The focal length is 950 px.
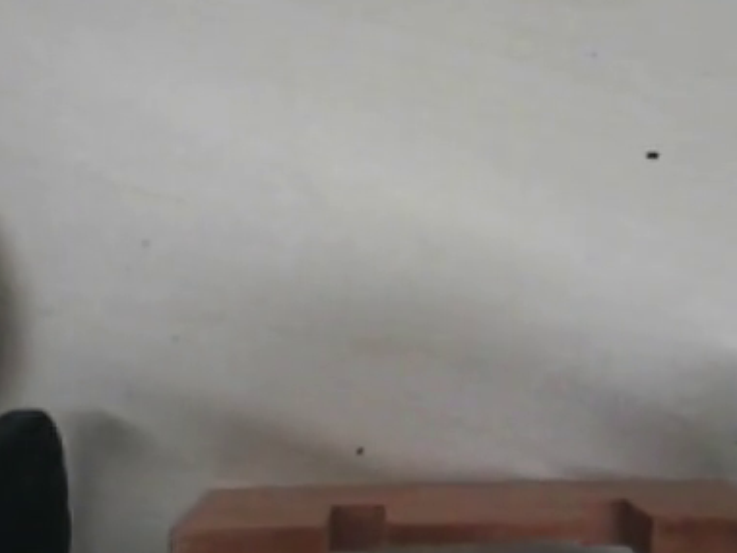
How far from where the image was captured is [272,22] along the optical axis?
14.2 centimetres

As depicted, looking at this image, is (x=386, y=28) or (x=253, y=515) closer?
(x=253, y=515)

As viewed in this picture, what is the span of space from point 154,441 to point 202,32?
0.197 feet

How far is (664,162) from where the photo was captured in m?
0.141

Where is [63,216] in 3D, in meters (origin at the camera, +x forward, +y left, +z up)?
(0.141, 0.044, 0.009)

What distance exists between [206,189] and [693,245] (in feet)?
0.237

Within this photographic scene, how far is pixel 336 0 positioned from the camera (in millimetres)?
143

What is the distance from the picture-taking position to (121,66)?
142mm

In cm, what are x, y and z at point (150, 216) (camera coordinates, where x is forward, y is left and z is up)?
(14.1, 3.2, 0.9)

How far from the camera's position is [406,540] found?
0.385 ft

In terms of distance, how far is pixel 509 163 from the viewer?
0.141 meters

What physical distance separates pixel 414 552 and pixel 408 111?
0.064 m

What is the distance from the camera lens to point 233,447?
13.8 cm

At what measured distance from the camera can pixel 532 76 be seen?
14.2 cm

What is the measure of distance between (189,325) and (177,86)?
0.115 feet

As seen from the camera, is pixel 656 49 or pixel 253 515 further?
pixel 656 49

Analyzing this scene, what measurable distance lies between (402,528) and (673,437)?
46 millimetres

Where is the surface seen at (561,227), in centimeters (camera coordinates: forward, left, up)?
(14.0, -2.9, 0.7)

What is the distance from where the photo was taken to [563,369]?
139mm

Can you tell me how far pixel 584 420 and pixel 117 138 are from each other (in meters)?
0.079
